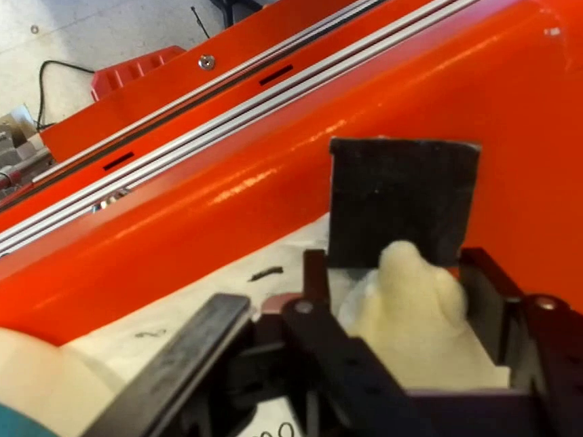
spatial distance the black square at (x=404, y=193) to the surface at (x=486, y=28): 2.3 in
the black square at (x=404, y=193) camera distance: 6.5 in
the surface at (x=341, y=426)-the surface at (x=518, y=315) closer to camera: the surface at (x=341, y=426)
estimated depth of the surface at (x=6, y=415): 6.1 in
camera-to-surface at (x=441, y=81) distance: 6.2 in
